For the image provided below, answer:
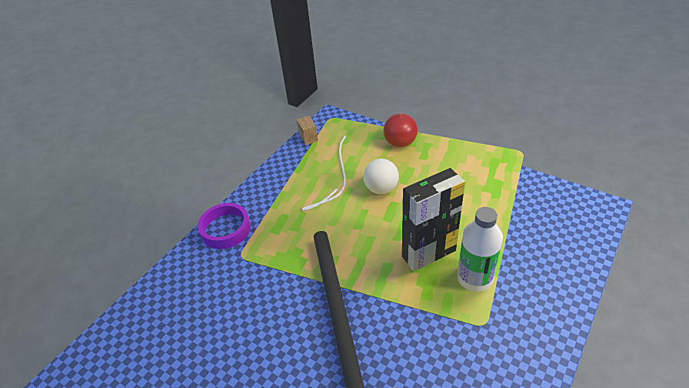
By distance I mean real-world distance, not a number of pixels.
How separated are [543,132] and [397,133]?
1.425 meters

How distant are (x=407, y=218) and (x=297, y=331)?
0.242 metres

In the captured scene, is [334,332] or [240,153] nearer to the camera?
[334,332]

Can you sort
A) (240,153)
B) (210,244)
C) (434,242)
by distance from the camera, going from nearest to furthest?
(434,242), (210,244), (240,153)

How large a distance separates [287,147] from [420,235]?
429 mm

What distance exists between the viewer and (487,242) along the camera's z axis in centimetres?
74.2

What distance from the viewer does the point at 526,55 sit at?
2.690 meters

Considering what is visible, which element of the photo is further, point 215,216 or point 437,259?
point 215,216

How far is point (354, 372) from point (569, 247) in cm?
42.9

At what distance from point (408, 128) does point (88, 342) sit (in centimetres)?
68.2

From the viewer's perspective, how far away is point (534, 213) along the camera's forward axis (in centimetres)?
92.9

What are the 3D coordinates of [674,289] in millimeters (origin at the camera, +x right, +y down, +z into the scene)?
(1051, 305, 1639)

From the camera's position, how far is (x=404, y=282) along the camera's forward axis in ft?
2.755

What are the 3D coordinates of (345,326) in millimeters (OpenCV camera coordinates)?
(2, 196, 762)

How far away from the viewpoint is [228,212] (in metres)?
0.976

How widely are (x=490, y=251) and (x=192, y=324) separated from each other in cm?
47.2

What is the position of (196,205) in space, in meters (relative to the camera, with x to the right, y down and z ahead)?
(-0.591, 0.048, 2.057)

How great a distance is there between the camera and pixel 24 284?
1.832 meters

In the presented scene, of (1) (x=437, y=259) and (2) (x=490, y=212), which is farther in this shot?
(1) (x=437, y=259)

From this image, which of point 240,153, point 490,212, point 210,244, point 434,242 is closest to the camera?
point 490,212

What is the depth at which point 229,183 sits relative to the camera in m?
2.138

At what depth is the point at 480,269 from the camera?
0.777 meters

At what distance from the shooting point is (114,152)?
2.337 m
